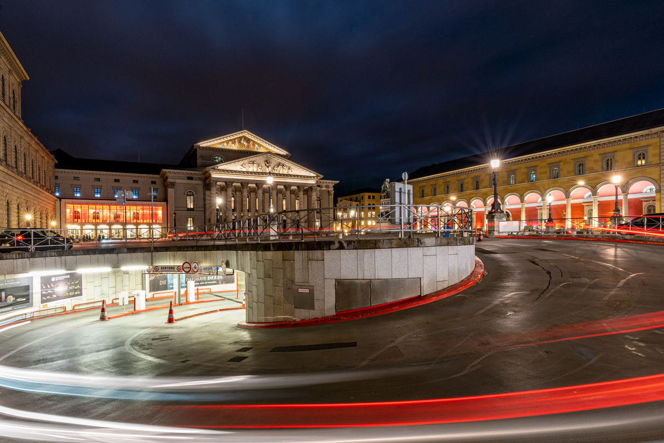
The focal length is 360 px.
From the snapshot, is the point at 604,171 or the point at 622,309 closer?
the point at 622,309

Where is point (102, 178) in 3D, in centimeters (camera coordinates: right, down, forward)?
(-4861, -899, 7268)

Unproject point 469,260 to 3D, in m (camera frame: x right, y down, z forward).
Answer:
(5.29, 1.53, 14.50)

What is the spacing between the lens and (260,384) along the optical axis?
21.4 ft

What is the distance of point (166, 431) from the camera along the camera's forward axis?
482 centimetres

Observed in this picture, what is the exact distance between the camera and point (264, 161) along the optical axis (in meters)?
71.3

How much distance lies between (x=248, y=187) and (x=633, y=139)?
5873cm

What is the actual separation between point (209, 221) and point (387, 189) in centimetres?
5624

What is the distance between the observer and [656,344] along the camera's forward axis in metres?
7.31

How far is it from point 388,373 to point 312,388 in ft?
4.78

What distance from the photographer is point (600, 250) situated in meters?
19.4

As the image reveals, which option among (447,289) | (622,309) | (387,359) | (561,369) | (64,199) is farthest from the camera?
(64,199)

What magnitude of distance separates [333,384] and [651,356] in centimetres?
561

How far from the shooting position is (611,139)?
49.5 m

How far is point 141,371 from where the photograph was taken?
790 cm

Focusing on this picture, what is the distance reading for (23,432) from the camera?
4939mm

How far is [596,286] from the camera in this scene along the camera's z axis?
11.9m

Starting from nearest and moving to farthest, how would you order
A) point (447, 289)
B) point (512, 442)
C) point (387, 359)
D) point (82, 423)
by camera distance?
point (512, 442), point (82, 423), point (387, 359), point (447, 289)

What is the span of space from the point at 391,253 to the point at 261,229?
11.6m

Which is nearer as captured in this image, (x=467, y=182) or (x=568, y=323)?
(x=568, y=323)

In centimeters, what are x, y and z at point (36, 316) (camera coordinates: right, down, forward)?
(-1459, 466, 1643)

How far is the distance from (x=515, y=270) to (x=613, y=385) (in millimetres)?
9592

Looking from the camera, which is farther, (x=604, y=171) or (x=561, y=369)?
(x=604, y=171)
